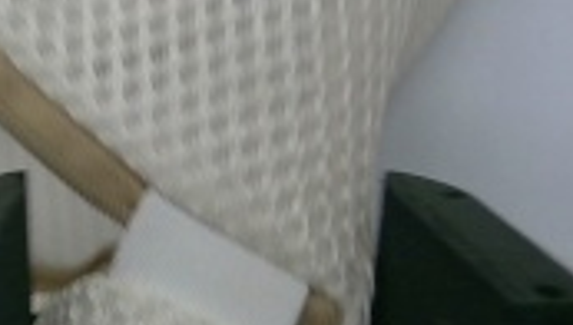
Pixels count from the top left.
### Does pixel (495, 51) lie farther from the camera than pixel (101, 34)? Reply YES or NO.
YES

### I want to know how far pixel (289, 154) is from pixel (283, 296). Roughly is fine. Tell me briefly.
The distance of pixel (289, 154) from pixel (283, 296) is about 18 millimetres.

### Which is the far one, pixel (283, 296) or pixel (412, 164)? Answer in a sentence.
Of pixel (283, 296) and pixel (412, 164), the one farther from the camera is pixel (412, 164).

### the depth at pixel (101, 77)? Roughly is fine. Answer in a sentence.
The distance between the camera and pixel (101, 77) comes out to 86 millimetres.

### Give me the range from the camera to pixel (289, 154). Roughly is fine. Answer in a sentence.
From the look of it, pixel (289, 154) is 93 millimetres from the camera.

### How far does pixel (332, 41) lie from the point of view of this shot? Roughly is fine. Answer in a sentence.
From the viewpoint of this photo, pixel (332, 41) is 100 millimetres away.

